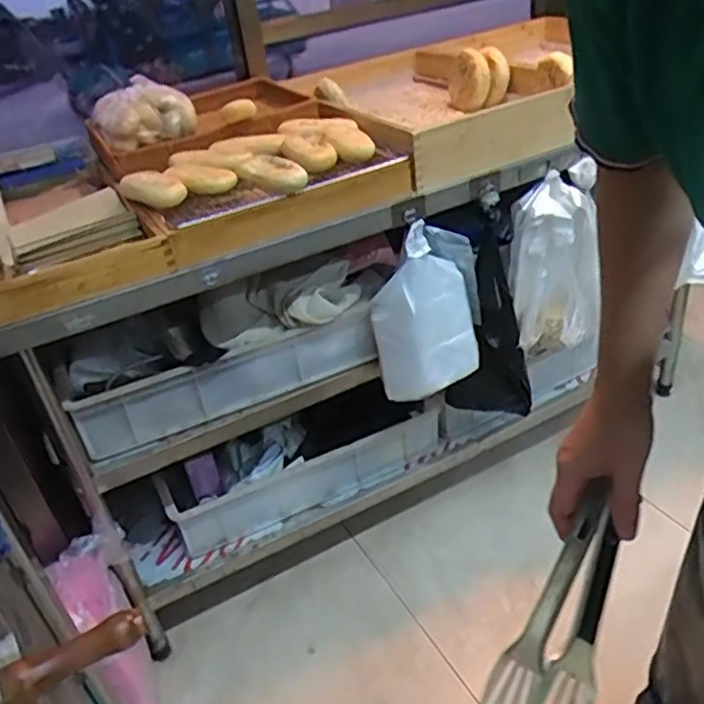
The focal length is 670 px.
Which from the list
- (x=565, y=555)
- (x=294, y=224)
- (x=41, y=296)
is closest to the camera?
(x=565, y=555)

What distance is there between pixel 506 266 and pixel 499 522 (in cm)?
61.8

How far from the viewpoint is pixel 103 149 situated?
1.10 meters

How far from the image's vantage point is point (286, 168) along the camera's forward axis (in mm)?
990

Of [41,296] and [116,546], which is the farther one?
[116,546]

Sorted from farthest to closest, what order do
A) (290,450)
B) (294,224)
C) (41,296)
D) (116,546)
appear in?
(290,450), (116,546), (294,224), (41,296)

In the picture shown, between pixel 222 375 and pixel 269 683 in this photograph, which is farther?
pixel 269 683

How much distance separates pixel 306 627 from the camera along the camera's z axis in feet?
4.49

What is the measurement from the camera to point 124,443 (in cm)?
110.9

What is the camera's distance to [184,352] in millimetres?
1208

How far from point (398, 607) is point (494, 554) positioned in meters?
0.25

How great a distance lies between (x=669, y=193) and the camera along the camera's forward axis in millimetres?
486

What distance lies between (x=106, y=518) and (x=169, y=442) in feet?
0.53

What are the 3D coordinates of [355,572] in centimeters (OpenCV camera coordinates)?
(0.7, 48.4, 146.7)

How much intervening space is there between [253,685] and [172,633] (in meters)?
0.21

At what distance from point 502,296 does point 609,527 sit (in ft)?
2.59

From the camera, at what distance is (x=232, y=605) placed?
1.43 metres

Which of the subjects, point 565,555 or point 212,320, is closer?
point 565,555

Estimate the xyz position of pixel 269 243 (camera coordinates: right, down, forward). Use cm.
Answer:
(-12.6, -16.7, 102.3)

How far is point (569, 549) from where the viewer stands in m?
0.55

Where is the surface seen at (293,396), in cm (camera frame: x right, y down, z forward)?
(-10.7, 8.1, 120.8)

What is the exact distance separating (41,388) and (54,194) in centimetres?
45.6

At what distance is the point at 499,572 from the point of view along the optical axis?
1.44 meters
